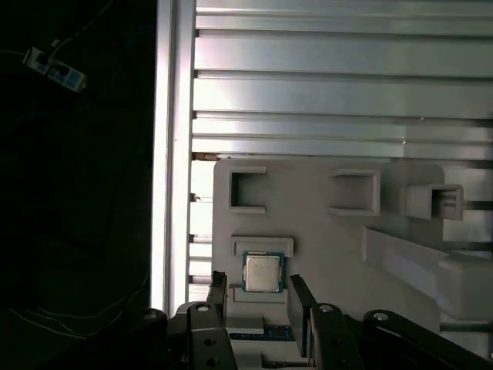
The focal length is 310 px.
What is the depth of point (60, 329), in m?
1.159
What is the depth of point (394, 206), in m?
0.287
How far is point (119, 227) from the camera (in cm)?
114.8
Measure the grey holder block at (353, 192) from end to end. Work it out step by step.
Real span ≈ 3.8 cm
Endpoints: (353, 169), (353, 215)
Span in the image = 215 − 169 = 46 px
